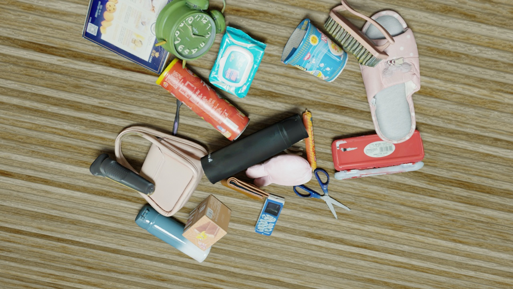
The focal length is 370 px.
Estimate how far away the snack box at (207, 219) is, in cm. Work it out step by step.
Edges: (223, 203), (192, 242)
Physical size across the line of sight ≈ 13.2 cm
Size in pixels = sqrt((223 - 192)^2 + (242 - 203)^2) = 50 px
Distance = focal length * physical size / size in pixels = 370 * 13.2 / 50 = 97.7 cm
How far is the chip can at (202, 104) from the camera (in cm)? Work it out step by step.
Edges: (165, 69), (244, 130)
Physical size across the line of sight ≈ 22.3 cm
Size in pixels = sqrt((244 - 165)^2 + (130 - 69)^2) = 100 px
Distance = focal length * physical size / size in pixels = 370 * 22.3 / 100 = 82.5 cm
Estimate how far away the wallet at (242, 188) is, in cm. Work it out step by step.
Edges: (225, 179), (266, 197)
Physical size across the line of sight ≈ 11.1 cm
Size in pixels = sqrt((266 - 225)^2 + (197 - 179)^2) = 45 px
Distance = focal length * physical size / size in pixels = 370 * 11.1 / 45 = 91.3 cm
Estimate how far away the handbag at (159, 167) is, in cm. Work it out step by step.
Edges: (115, 140), (199, 183)
Physical size across the line of sight ≈ 23.3 cm
Size in pixels = sqrt((199 - 115)^2 + (183 - 140)^2) = 94 px
Distance = focal length * physical size / size in pixels = 370 * 23.3 / 94 = 91.7 cm
